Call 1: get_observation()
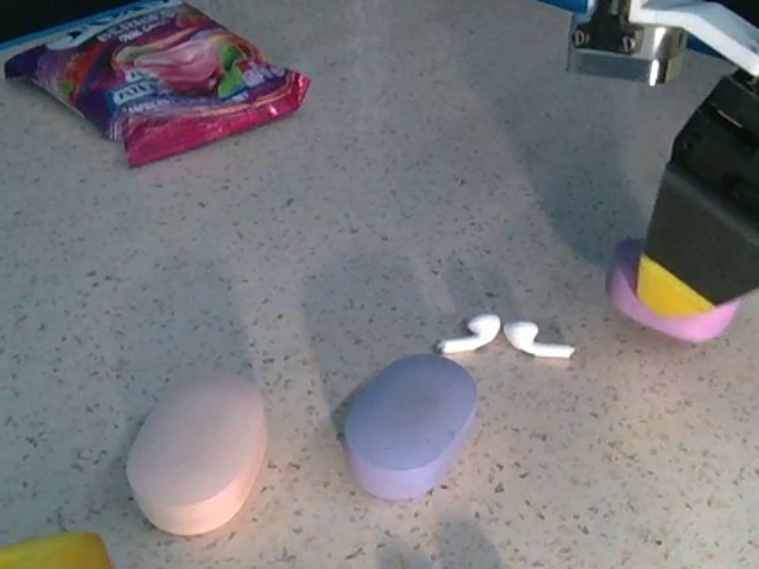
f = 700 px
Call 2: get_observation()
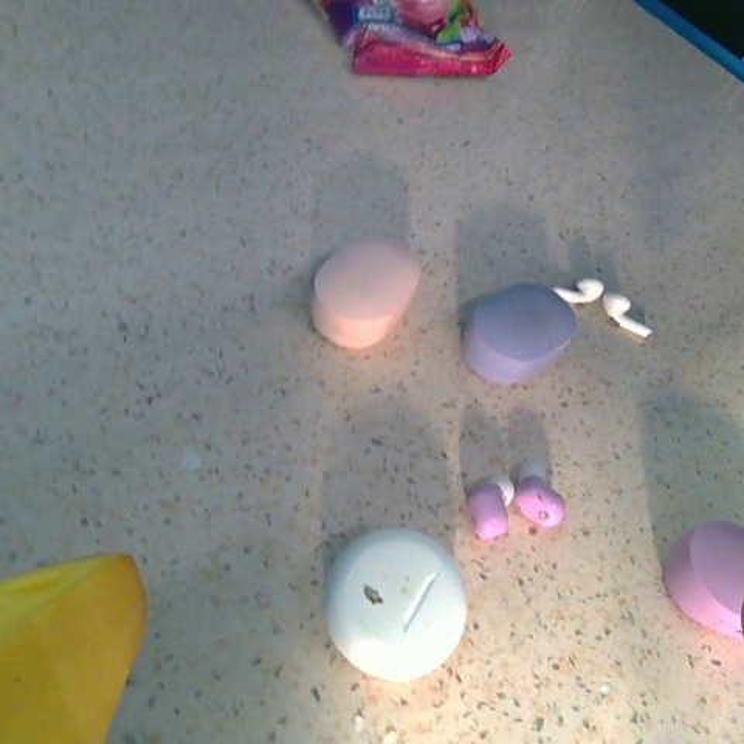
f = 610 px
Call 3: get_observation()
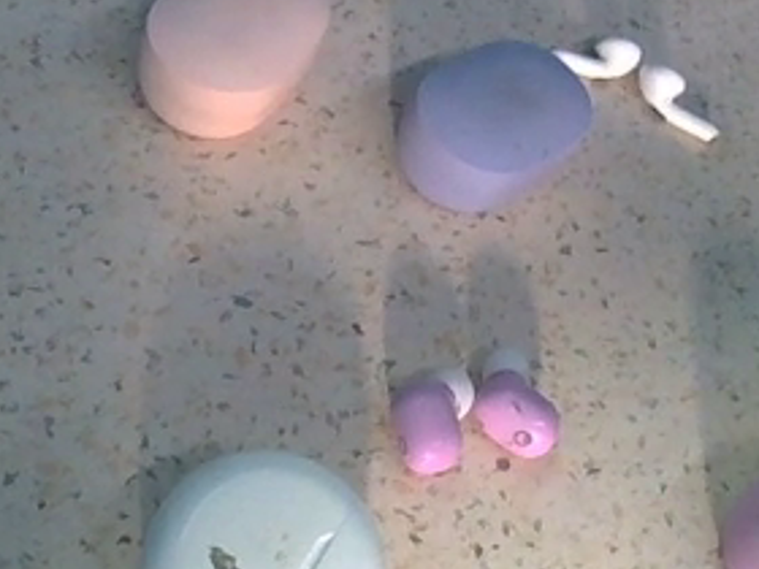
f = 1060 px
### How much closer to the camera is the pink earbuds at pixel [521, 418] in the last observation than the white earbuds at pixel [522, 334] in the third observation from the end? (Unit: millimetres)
64mm

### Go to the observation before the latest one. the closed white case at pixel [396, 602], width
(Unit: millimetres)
47mm

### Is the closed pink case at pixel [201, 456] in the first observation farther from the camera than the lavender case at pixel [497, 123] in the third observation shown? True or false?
false

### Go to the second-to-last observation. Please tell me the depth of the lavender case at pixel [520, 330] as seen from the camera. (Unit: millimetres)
279mm

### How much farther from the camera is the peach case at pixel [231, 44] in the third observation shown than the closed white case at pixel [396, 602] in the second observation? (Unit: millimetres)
76mm

